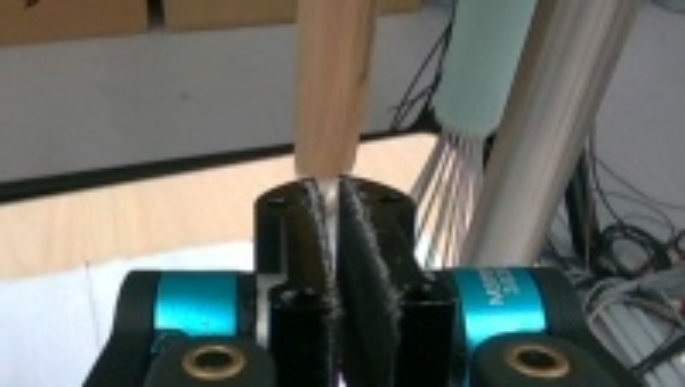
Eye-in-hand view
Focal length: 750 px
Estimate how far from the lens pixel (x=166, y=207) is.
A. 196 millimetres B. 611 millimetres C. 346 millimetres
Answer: B
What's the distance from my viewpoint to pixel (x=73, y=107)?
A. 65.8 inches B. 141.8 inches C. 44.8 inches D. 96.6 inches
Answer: A
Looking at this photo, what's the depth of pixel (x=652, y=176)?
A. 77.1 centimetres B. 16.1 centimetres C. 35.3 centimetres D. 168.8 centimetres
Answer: D
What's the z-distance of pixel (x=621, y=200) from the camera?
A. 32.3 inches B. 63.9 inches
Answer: B
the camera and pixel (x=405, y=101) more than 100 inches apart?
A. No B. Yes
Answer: A
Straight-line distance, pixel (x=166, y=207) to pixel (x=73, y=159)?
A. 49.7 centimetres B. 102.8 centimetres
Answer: B
